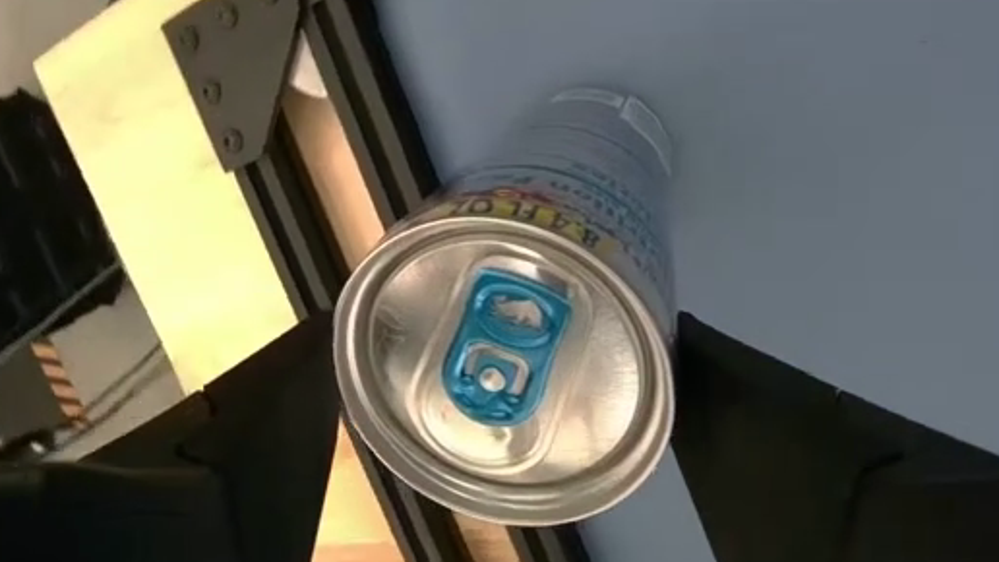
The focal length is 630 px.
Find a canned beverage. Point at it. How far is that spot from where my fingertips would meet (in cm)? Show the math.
Where the fingertips would meet: pixel (499, 343), depth ≈ 11.0 cm
Canned beverage: pixel (506, 312), depth ≈ 9.1 cm
Ahead = object depth - fingertip depth = 9.1 - 11.0 = -1.9 cm
Right of the fingertips ≈ -0.1 cm
Down from the fingertips ≈ -0.8 cm
Distance = √(ahead² + right² + down²) = √((-1.9)² + (-0.1)² + (-0.8)²) = 2.1 cm
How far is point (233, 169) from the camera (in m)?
0.245
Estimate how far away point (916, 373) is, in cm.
19.8
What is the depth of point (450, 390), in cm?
9.4
